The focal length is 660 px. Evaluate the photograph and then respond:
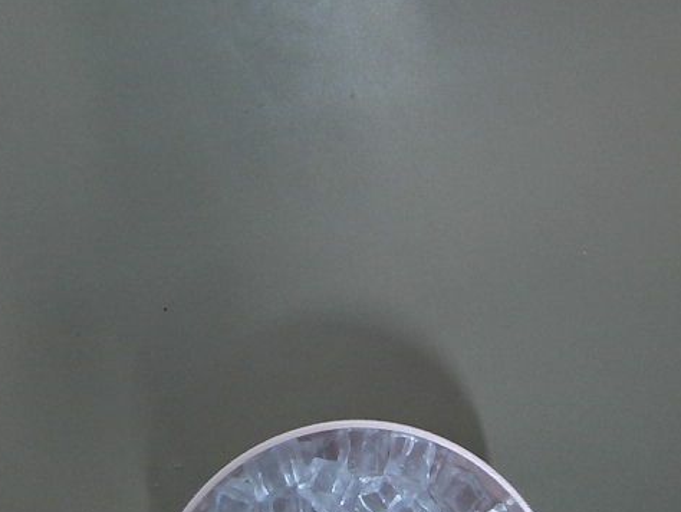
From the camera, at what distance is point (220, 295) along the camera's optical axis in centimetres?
40.7

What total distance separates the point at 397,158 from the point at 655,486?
0.254 m

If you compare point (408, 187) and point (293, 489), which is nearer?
point (293, 489)

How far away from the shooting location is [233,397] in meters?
0.404

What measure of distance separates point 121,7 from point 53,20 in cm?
4.2

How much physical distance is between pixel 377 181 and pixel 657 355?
20.2 centimetres

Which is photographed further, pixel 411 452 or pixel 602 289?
pixel 602 289

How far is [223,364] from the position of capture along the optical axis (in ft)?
1.329

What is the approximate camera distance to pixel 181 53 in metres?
0.413

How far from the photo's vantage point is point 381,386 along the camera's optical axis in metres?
0.401

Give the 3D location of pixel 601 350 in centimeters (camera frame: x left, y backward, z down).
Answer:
(-15.9, -39.8, 5.7)

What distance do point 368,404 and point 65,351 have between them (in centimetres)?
18.6

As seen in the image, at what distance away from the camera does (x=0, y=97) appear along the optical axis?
416 millimetres

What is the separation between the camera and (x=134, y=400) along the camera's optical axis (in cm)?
40.6

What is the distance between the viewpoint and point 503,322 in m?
0.401

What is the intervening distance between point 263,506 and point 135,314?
0.485 feet

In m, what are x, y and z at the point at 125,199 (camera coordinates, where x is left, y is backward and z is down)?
(0.130, -0.411, -0.034)

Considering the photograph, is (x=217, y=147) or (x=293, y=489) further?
(x=217, y=147)

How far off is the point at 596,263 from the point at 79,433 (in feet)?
1.083

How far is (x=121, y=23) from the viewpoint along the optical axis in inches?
16.36

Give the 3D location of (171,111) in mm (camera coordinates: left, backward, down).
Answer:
(103, -412, -88)
